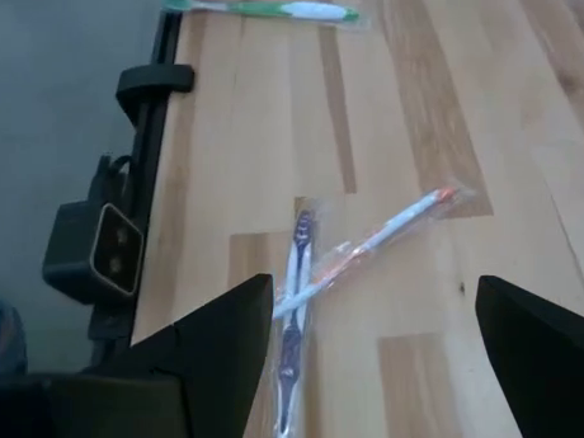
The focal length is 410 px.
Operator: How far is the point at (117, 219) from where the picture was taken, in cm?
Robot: 24.6 cm
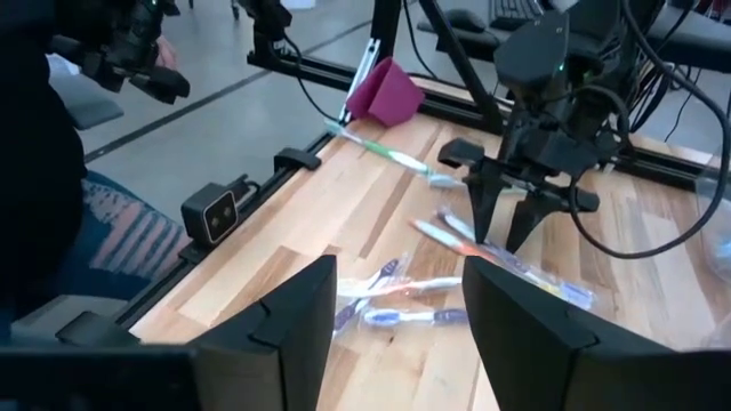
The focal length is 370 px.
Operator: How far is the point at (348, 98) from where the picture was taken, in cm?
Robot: 60.2 cm
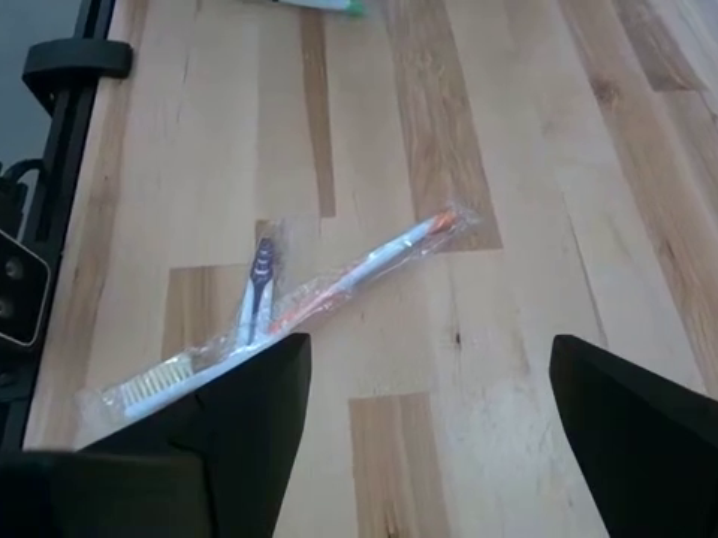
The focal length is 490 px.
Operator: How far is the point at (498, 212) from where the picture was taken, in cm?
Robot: 27.3 cm
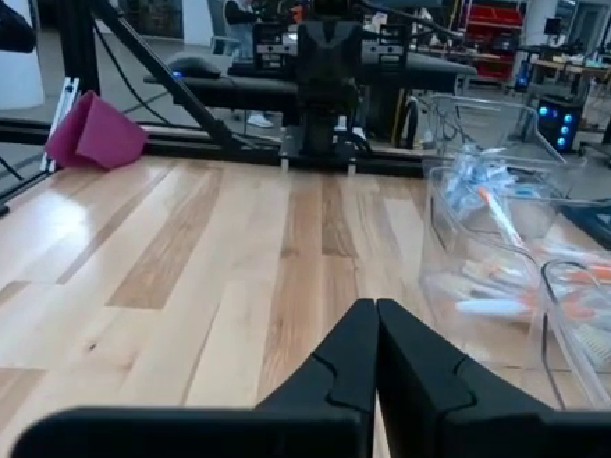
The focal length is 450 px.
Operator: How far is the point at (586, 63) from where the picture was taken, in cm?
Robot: 432.9 cm
